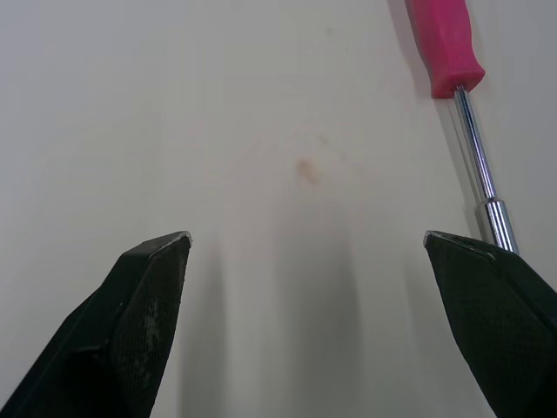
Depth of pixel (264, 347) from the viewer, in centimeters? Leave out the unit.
12
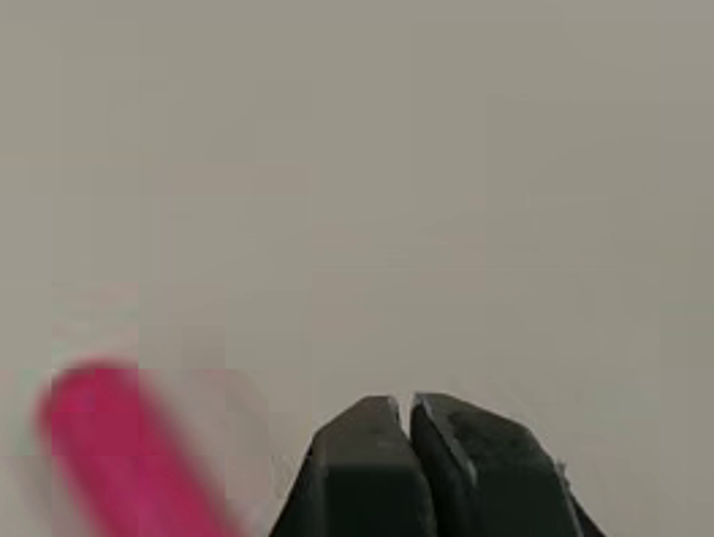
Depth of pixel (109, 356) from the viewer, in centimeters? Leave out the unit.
20
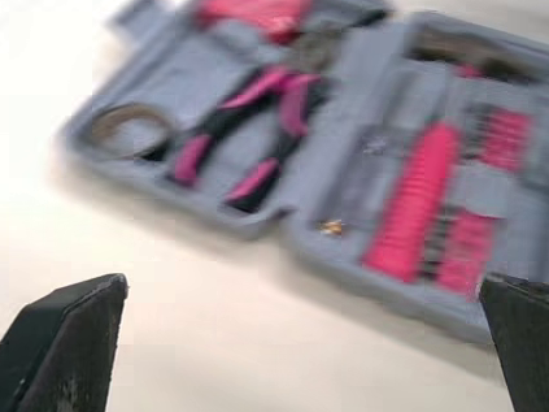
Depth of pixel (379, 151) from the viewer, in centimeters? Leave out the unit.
27
